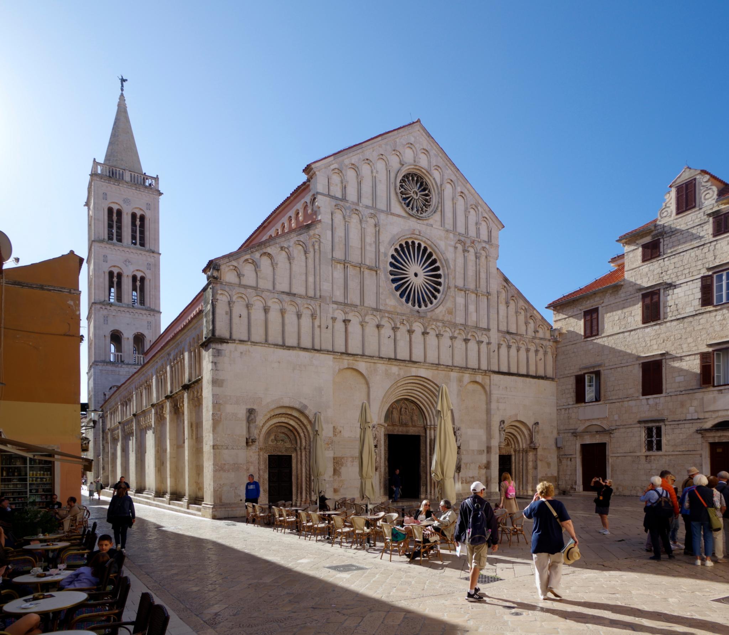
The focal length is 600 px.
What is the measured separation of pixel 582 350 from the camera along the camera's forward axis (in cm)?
2997

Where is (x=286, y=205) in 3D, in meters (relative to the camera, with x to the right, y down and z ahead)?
(-3.69, -5.27, 28.34)

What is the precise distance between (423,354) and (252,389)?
337 inches

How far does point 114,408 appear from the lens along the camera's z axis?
44594 millimetres

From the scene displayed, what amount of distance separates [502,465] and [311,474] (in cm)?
1236

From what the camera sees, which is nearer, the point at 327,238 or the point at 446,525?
the point at 446,525

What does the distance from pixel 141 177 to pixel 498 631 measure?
2192 inches

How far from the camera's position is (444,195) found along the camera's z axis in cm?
2947

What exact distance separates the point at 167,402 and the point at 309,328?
8722 mm

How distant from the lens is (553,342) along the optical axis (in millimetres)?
31641

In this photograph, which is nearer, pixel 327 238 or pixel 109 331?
pixel 327 238

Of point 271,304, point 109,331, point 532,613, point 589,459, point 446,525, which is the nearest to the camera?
point 532,613

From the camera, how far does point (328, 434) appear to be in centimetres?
2327

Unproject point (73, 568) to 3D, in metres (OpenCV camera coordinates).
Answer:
(-4.50, 3.88, 9.28)

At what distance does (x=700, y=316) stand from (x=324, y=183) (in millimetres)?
16061

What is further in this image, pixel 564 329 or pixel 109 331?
pixel 109 331

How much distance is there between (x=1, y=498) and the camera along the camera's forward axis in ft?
45.4

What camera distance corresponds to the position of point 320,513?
625 inches

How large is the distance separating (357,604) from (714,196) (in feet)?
72.7

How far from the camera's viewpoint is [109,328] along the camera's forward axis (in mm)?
51281

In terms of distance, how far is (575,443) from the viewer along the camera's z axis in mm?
29500

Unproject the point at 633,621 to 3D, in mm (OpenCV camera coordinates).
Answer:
(3418, 3868, 7637)

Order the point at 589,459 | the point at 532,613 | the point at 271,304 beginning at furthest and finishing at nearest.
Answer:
the point at 589,459 > the point at 271,304 > the point at 532,613
